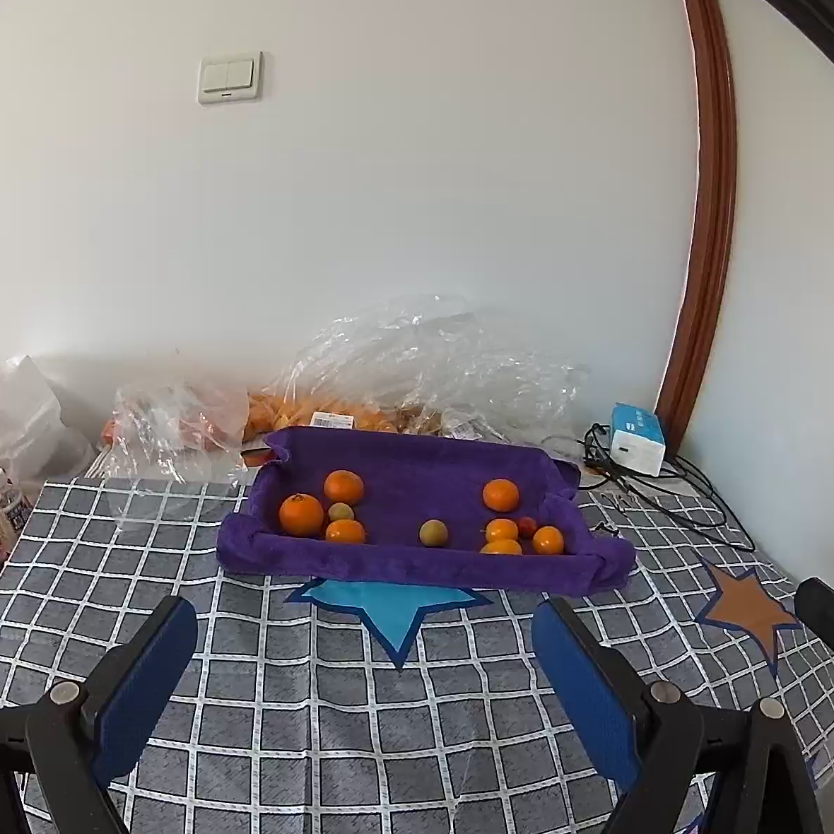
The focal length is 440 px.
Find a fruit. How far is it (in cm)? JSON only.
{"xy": [299, 514], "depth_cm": 40.3}
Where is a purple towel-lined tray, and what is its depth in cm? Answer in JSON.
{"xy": [416, 478], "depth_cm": 51.4}
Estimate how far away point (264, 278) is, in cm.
55.8
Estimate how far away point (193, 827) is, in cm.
18.8
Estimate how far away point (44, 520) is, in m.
0.391
